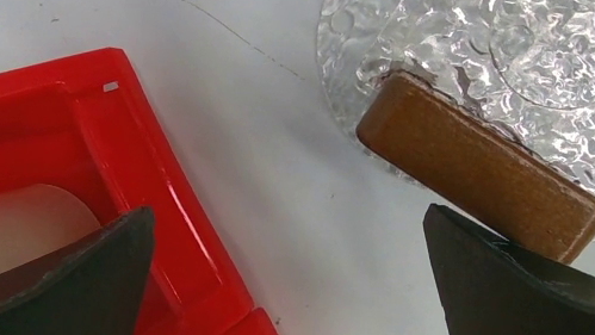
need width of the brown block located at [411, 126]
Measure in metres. 0.019 m.
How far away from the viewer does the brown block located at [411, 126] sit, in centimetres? 11.0 cm.
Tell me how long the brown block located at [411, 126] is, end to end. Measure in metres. 0.057 m.
